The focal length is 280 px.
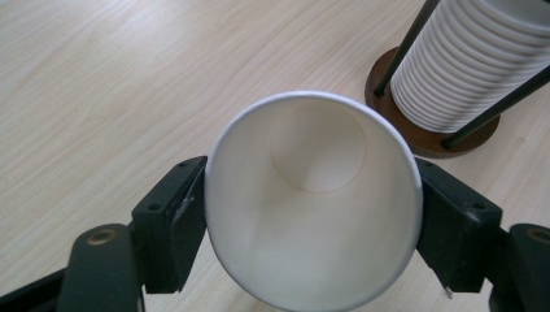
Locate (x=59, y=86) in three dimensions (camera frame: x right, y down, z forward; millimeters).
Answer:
(-182, -58, 235)

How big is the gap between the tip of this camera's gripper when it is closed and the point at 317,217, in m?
0.022

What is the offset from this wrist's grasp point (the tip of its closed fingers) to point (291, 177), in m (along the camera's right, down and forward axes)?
(-0.002, 0.003, 0.029)

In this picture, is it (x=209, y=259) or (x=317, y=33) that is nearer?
(x=209, y=259)

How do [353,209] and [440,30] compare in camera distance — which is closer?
[353,209]

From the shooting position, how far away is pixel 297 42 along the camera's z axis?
0.260 metres

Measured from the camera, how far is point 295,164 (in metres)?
0.138

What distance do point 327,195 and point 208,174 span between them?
2.73 inches

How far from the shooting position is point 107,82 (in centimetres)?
23.8

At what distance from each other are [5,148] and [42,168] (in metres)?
0.034

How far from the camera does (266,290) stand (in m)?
0.088

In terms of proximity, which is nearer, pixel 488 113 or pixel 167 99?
pixel 488 113

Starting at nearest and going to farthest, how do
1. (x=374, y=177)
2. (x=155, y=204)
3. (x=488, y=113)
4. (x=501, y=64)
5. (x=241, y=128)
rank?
(x=155, y=204)
(x=241, y=128)
(x=374, y=177)
(x=501, y=64)
(x=488, y=113)

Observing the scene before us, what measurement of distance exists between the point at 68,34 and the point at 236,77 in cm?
16.2

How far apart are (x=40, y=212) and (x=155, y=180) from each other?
80 mm

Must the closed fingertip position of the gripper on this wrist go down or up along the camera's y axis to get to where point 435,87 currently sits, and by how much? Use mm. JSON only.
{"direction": "up", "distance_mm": 52}

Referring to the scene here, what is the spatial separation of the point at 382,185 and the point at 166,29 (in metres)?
0.248

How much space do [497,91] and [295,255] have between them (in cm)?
16.0

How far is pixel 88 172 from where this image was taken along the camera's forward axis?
0.684 ft

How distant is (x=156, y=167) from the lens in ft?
0.695

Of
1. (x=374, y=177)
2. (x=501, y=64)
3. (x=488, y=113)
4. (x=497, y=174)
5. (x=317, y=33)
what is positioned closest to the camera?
(x=374, y=177)

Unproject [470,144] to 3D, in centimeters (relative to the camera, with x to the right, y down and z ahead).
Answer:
(14.9, -0.9, 21.4)

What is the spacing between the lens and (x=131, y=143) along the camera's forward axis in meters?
0.218

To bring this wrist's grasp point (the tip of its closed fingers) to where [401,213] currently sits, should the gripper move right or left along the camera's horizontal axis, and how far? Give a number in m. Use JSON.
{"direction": "right", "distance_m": 0.030}

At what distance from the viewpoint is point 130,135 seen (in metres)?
0.220

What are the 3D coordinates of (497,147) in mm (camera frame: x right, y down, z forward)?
(180, -7, 227)

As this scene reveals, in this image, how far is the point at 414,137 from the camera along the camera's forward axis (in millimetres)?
216
